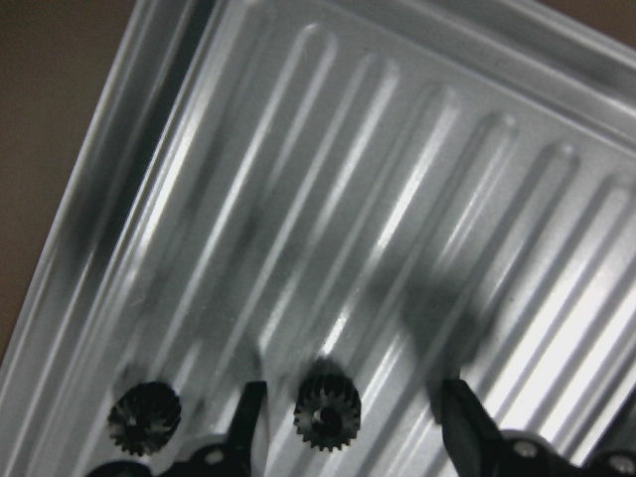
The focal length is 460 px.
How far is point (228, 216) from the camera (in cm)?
15.1
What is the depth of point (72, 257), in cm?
15.8
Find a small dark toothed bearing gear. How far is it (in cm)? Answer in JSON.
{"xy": [328, 406], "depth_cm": 14.6}
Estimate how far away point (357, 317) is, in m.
0.152
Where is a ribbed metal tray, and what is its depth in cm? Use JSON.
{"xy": [388, 188], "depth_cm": 14.5}
